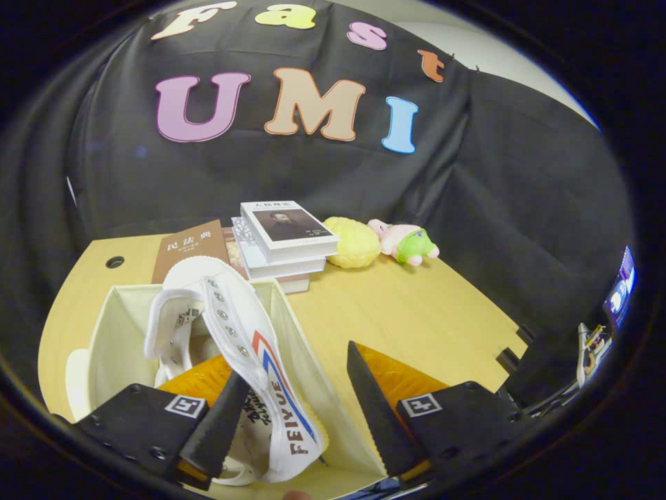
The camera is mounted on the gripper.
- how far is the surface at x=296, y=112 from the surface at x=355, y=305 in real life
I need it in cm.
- 73.9 cm.
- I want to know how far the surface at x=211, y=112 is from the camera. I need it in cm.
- 53.7 cm.
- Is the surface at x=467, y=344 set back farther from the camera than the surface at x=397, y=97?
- Nope.
